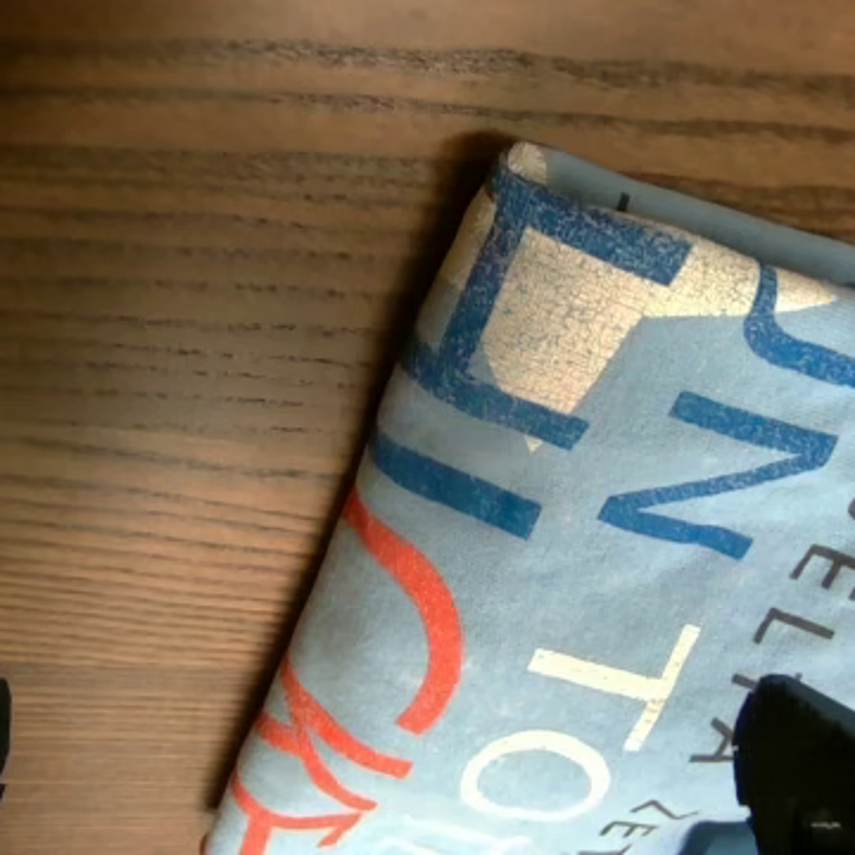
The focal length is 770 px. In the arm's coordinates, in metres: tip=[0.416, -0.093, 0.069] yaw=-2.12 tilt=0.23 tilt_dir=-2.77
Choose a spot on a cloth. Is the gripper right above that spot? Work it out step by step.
Cloth: at (725, 476)
Where the gripper would land: (305, 389)
Offset right in the picture ≈ 0.076 m
Offset up in the picture ≈ -0.006 m
Picture right, in the arm's axes = (cos(yaw), sin(yaw)) = (cos(-2.12), sin(-2.12)) = (-0.522, -0.853)
Picture up, in the arm's axes = (-sin(yaw), cos(yaw)) = (0.853, -0.522)
Move = offset right × picture right + offset up × picture up = 0.076 × (-0.522, -0.853) + (-0.006) × (0.853, -0.522) = (-0.045, -0.062) m
New position = tip + move = (0.416, -0.093) + (-0.045, -0.062) = (0.371, -0.155) m
Length of the move = √((-0.045)² + (-0.062)²) = 0.077 m
Lined up (within 0.02 m)? 0.077 ≥ 0.02, so no
